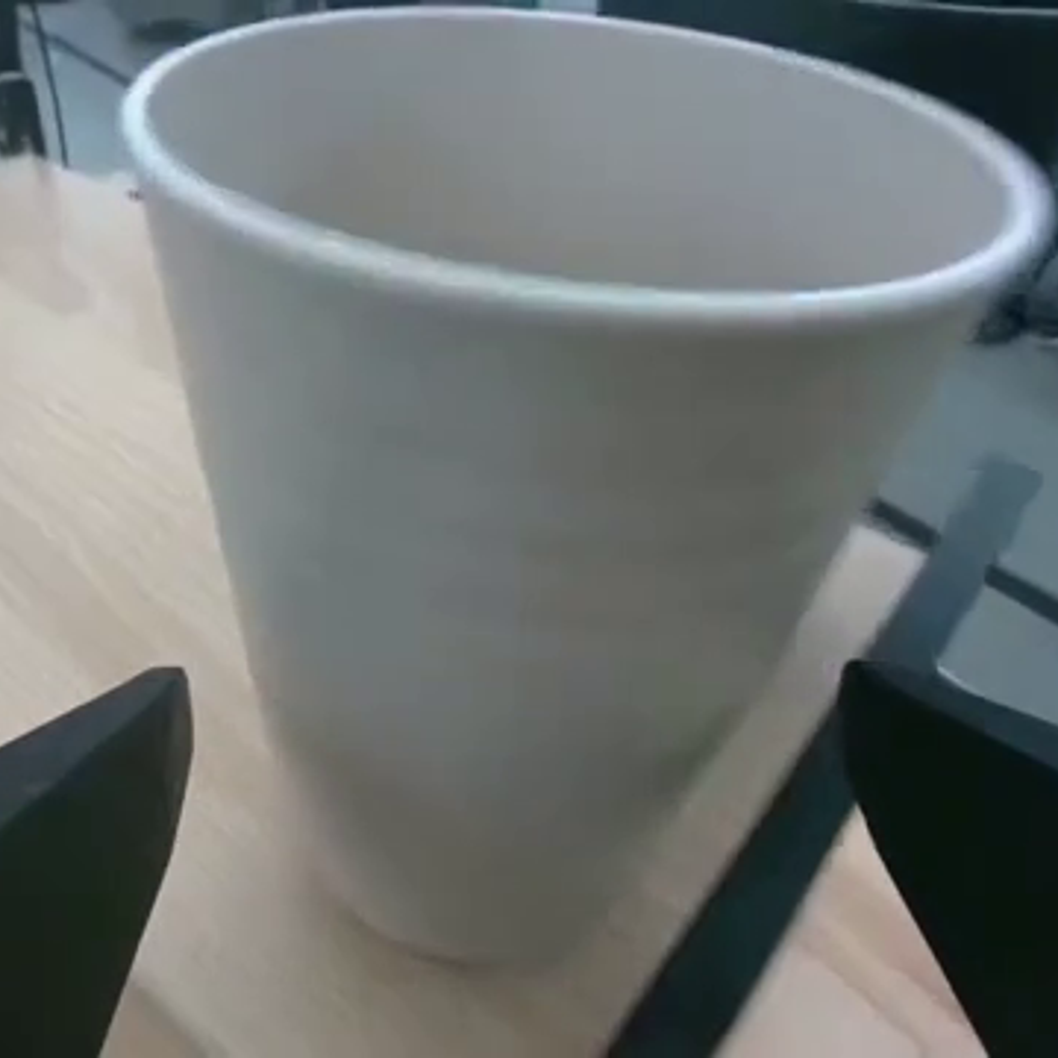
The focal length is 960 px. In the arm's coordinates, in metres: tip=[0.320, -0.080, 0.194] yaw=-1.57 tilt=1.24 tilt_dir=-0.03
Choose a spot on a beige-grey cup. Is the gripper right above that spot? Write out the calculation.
Beige-grey cup: pixel (568, 504)
Spot straight below the gripper: (471, 892)
Gap right in the image ≈ -0.002 m
Gap up in the image ≈ -0.013 m, ignoring height (the point only appears above the landing spot because of the viewpoint)
Image right, in the arm's axes = (cos(yaw), sin(yaw)) = (cos(-1.57), sin(-1.57)) = (0.001, -1.000)
Image up, in the arm's axes = (-sin(yaw), cos(yaw)) = (1.000, 0.001)
Move = gap right × image right + gap up × image up = -0.002 × (0.001, -1.000) + (-0.013) × (1.000, 0.001) = (-0.013, 0.002) m
Goal = tip + move = (0.320, -0.080) + (-0.013, 0.002) = (0.307, -0.078) m
Length of the move = √((-0.013)² + 0.002²) = 0.013 m
Lined up (within 0.02 m)? 0.013 < 0.02, so yes
